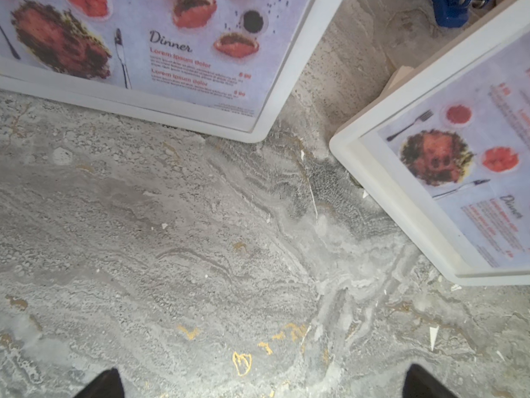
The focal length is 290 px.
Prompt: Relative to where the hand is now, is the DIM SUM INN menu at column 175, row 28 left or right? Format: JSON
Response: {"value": "left"}

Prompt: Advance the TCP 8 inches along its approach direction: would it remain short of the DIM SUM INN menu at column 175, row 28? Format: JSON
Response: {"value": false}

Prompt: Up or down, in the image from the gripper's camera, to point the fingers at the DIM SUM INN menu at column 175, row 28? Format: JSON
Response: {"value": "up"}

